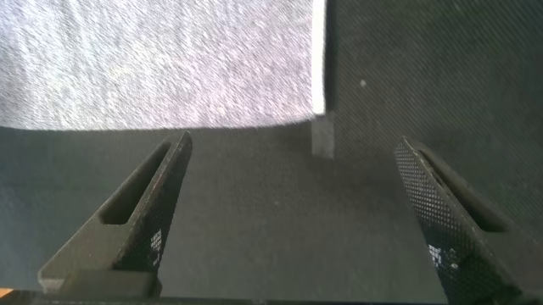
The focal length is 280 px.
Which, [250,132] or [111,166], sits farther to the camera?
[111,166]

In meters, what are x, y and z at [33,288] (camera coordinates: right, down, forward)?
(-0.273, 0.154, 0.316)

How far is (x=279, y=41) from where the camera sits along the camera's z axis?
0.15m

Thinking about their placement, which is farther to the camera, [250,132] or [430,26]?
[250,132]

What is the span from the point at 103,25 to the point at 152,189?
0.460 ft

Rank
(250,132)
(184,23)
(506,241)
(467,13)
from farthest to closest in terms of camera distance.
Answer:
1. (250,132)
2. (184,23)
3. (467,13)
4. (506,241)

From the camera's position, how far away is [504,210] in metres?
0.17

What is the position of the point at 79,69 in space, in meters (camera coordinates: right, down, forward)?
(-0.130, -0.059, 0.187)

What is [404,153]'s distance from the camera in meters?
0.11

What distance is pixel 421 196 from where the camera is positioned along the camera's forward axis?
0.10 metres

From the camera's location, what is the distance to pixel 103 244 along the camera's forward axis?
0.230ft

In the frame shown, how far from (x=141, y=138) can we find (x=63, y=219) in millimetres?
135

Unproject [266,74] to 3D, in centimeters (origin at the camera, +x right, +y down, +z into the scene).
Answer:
(-0.2, -4.8, 16.3)

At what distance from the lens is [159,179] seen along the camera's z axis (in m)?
0.09

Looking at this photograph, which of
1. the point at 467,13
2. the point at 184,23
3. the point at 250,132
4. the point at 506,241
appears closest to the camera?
the point at 506,241

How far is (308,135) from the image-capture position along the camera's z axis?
177 millimetres

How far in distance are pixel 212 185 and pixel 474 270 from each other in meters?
0.17

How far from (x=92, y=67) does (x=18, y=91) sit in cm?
7.1

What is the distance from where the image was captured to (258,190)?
0.20 meters

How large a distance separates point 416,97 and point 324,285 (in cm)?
16.0

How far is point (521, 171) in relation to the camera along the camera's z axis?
160mm

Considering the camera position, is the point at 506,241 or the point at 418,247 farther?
the point at 418,247
